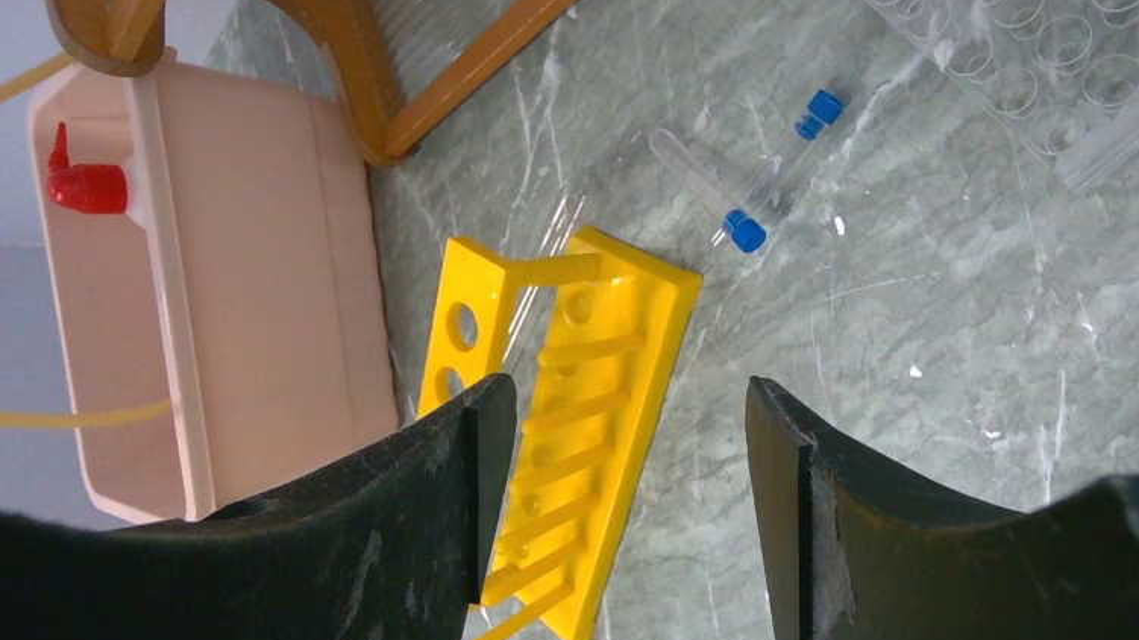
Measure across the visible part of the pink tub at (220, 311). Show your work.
Physical size ≈ 23.2 cm
Edges: (57, 305), (373, 254)
Apparent size = √((373 - 57)² + (305 - 254)²) = 320 px
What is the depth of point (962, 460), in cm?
25.9
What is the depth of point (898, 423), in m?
0.272
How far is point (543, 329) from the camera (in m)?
0.386
